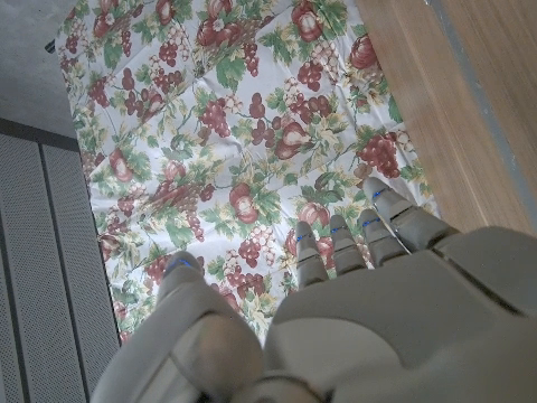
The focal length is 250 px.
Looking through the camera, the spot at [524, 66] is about 16.3 centimetres away.
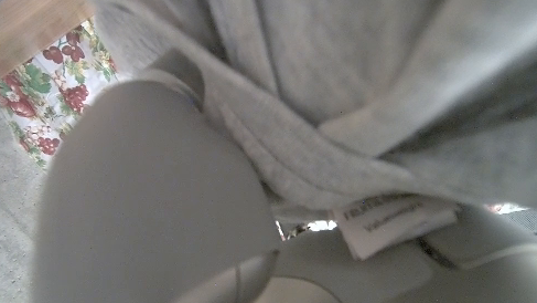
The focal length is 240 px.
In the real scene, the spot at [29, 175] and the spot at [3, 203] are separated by 9.1 centimetres, point to point.
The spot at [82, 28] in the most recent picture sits 61.1 centimetres from the camera.
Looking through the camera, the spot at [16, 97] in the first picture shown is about 123.1 centimetres away.
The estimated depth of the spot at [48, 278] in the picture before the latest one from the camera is 118.3 centimetres.
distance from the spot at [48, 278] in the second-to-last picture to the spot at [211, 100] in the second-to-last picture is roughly 113.7 centimetres
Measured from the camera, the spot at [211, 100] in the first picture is 65.4 centimetres away.
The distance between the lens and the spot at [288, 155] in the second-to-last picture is 57.0 centimetres.
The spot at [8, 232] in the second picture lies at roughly 62.6 centimetres from the camera.
